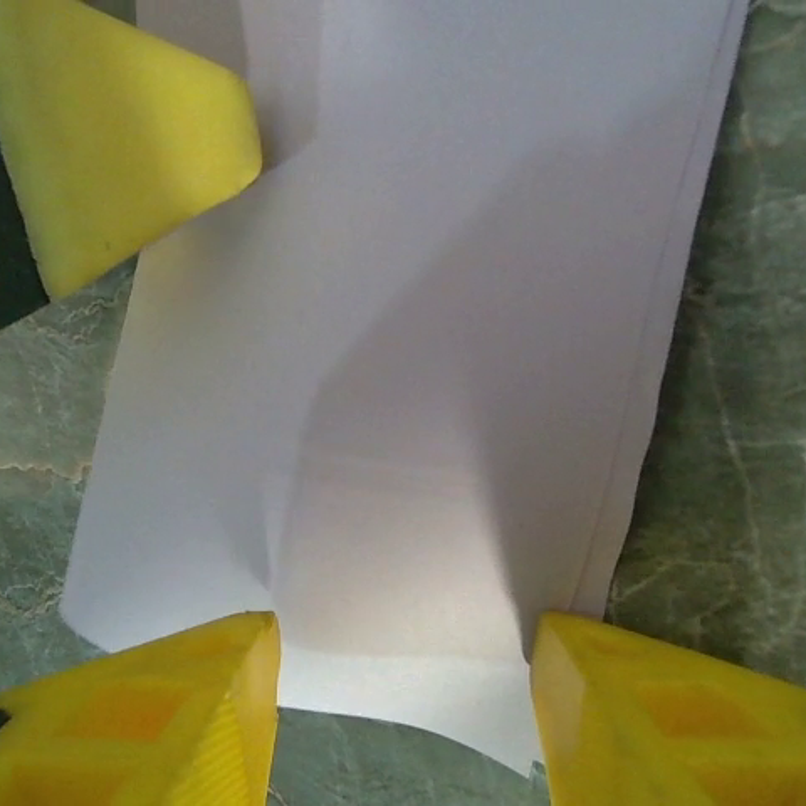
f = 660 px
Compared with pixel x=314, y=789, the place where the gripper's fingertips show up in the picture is higher.
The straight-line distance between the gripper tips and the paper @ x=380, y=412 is 0.03m.
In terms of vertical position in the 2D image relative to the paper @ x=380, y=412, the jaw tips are further down.
